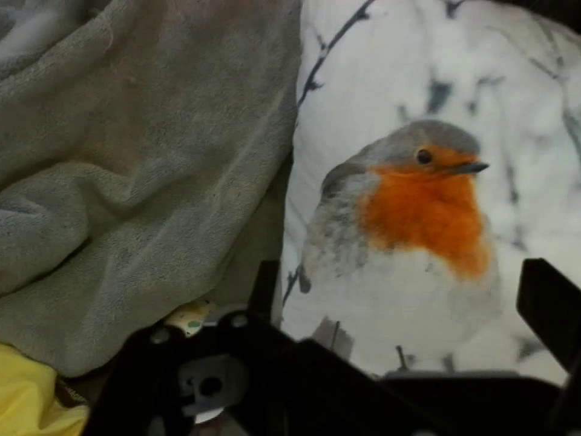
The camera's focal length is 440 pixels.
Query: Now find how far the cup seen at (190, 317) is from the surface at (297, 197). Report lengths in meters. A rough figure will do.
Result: 0.20
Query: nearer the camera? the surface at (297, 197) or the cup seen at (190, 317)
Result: surface at (297, 197)
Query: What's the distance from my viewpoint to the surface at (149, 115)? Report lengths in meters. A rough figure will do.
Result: 0.42
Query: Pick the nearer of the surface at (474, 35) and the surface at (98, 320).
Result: surface at (474, 35)
